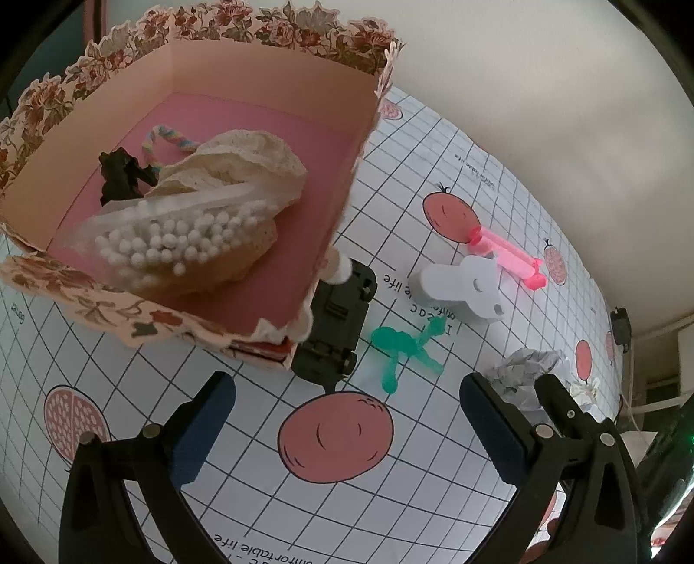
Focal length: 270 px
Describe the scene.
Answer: A gripper reaches over a table covered with a white grid-patterned cloth printed with reddish fruit-like shapes. An open pink-lined box holds a clear bag of white-tipped swabs and some other items. Small objects, including green, pink, black and white ones, lie beside the box.
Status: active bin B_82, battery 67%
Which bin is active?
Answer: B_82
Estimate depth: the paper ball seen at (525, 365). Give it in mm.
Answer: Roughly 152 millimetres from the viewpoint.
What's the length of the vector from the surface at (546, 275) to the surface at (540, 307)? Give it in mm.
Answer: It's about 56 millimetres.
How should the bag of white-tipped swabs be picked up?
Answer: Pinch the plastic gently
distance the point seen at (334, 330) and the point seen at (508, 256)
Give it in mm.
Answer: Around 178 millimetres, point to point.
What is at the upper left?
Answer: An open box with floral edges
